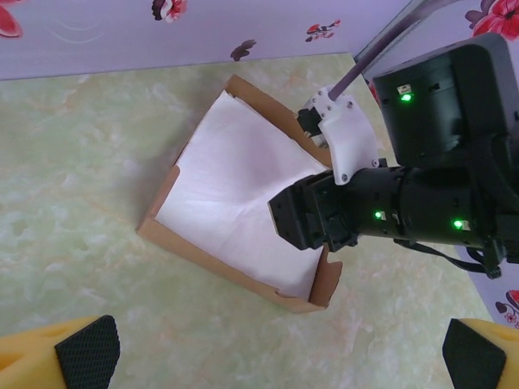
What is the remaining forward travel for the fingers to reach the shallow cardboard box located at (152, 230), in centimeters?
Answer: ~19.5 cm
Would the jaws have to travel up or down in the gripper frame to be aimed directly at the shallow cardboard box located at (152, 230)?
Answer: down
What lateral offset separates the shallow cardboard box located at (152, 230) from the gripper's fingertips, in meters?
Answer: left by 0.121 m
